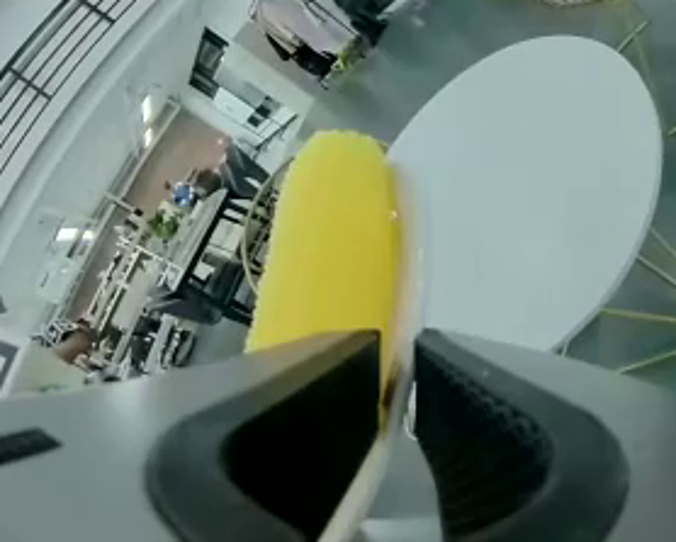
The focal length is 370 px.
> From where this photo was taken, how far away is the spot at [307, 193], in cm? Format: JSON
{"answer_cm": 13.1}
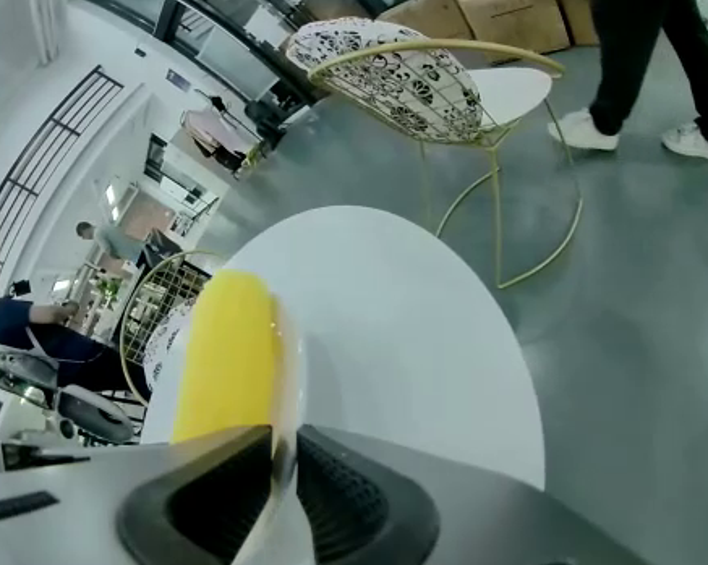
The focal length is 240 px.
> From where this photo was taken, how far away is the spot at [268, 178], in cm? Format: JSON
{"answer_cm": 293.2}
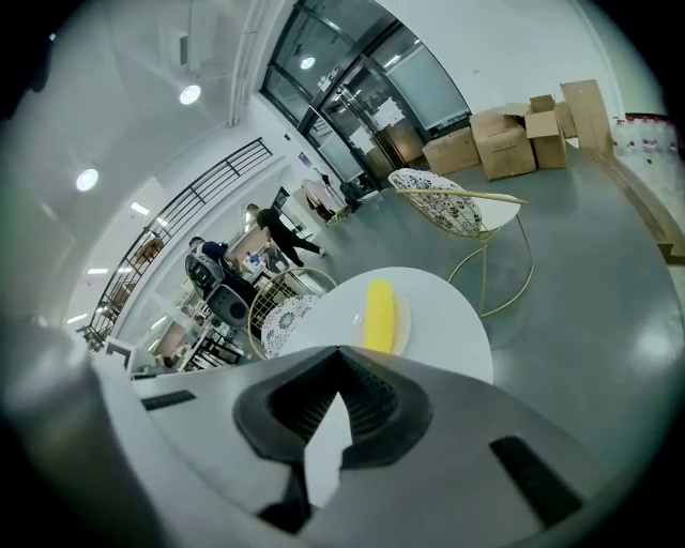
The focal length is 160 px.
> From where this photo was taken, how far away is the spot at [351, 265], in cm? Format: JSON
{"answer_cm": 223.4}
